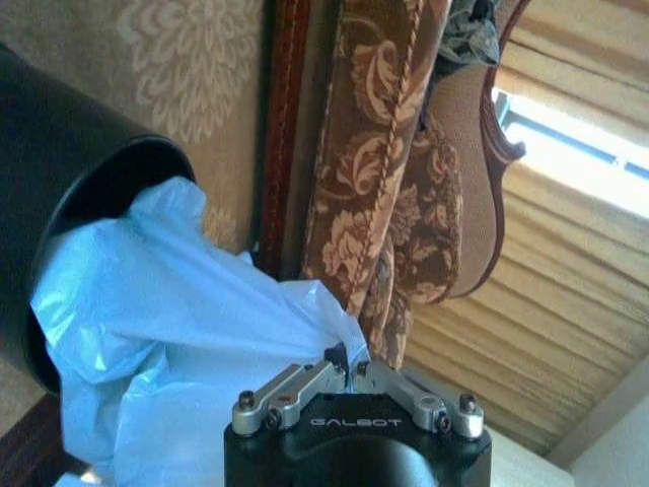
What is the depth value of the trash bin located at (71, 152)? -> Looks like 28.8 cm.
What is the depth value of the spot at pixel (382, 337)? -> Looks like 161.8 cm.
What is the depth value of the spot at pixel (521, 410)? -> Looks like 310.6 cm.
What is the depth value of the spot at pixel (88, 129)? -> Looks like 30.4 cm.
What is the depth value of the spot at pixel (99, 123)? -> Looks like 31.3 cm.
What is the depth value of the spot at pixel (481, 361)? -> Looks like 307.9 cm.
